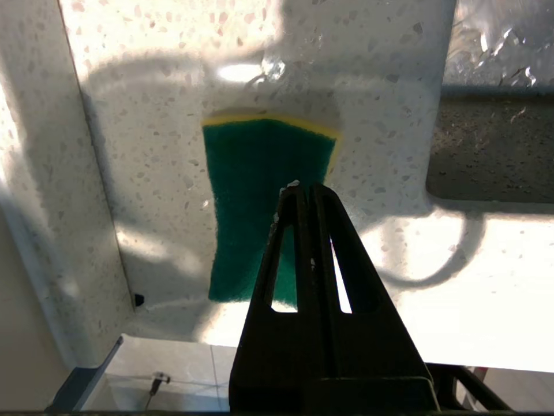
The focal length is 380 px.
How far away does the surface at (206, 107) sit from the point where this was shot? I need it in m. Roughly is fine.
~0.17 m.

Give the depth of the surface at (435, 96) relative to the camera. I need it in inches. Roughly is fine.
~6 in.

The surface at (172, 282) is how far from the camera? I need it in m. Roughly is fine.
~0.22 m.

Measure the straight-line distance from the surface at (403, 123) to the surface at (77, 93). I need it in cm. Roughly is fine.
~15 cm.

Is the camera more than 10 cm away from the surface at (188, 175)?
Yes.

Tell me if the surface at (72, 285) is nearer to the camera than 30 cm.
Yes.

